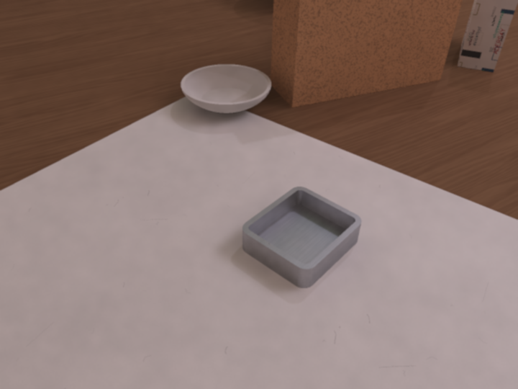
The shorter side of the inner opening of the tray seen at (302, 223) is 5.3 centimeters.
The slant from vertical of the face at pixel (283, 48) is 0°.
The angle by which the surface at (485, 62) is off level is 90°.
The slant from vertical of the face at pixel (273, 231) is 90°.
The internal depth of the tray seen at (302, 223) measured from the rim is 1.4 centimeters.
